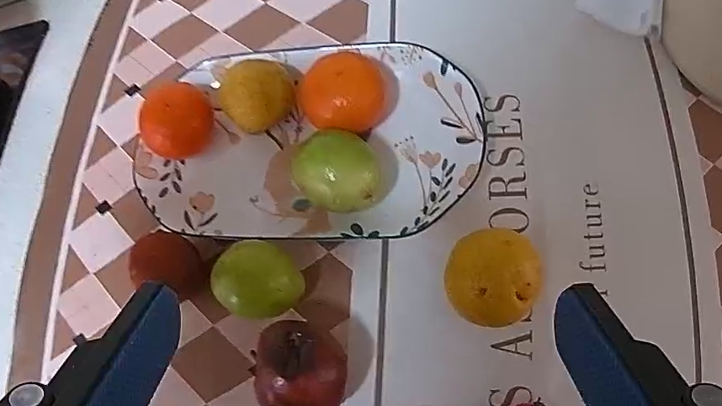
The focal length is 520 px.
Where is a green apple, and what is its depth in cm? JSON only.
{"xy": [338, 168], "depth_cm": 33.6}
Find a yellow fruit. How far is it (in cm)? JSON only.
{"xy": [491, 277], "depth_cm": 28.8}
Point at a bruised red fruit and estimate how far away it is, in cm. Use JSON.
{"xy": [300, 371], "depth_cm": 28.1}
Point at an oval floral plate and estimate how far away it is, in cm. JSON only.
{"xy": [457, 164], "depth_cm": 36.5}
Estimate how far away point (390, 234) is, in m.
0.34
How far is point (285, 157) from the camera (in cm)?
40.1
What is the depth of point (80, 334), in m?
0.37
